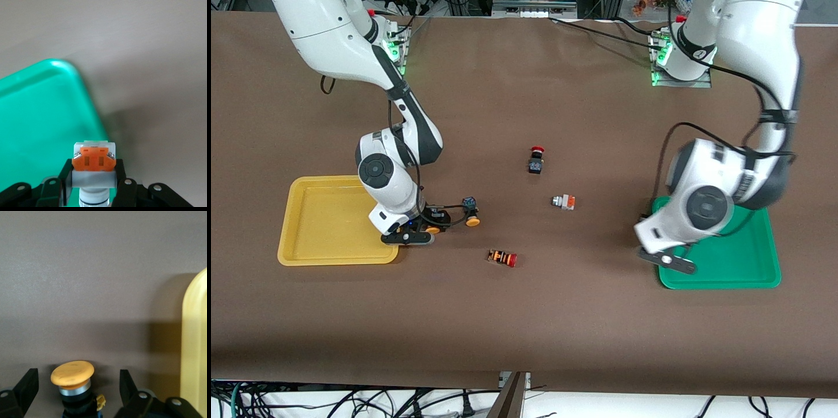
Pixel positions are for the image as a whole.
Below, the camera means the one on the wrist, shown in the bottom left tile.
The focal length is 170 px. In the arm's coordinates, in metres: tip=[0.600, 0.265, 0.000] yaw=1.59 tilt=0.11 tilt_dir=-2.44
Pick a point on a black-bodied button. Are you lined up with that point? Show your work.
Black-bodied button: pixel (74, 384)
Going straight down, the gripper lands at: (80, 375)
Gap right in the picture ≈ -0.002 m
Gap up in the picture ≈ 0.003 m
Picture right, in the arm's axes = (cos(yaw), sin(yaw)) = (cos(1.59), sin(1.59)) = (-0.019, 1.000)
Picture up, in the arm's axes = (-sin(yaw), cos(yaw)) = (-1.000, -0.019)
Move = gap right · picture right + gap up · picture up = -0.002 · (-0.019, 1.000) + 0.003 · (-1.000, -0.019) = (-0.003, -0.002) m
Target = tip + move = (0.600, 0.265) + (-0.003, -0.002) = (0.597, 0.263) m
Distance to move = √((-0.003)² + (-0.002)²) = 0.004 m
Lined up (within 0.02 m)? 0.004 < 0.02, so yes
